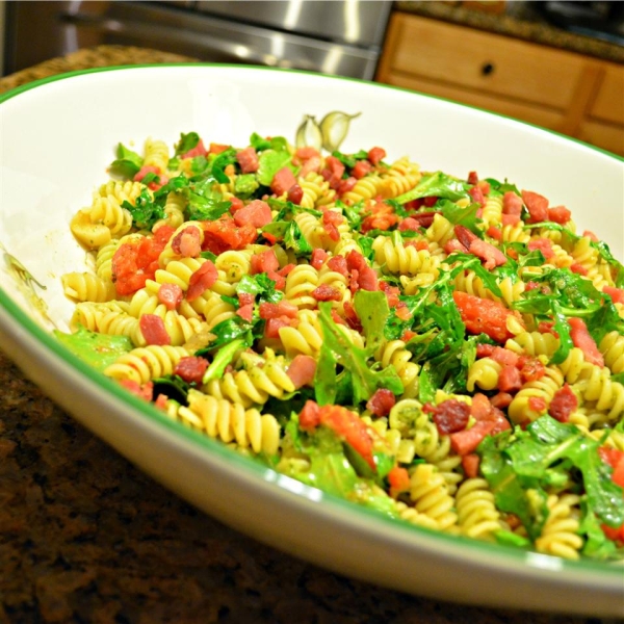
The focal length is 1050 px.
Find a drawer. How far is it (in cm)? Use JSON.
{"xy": [484, 61], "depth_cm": 215.1}
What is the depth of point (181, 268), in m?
0.846
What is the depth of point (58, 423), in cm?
76.6
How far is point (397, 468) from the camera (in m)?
0.718
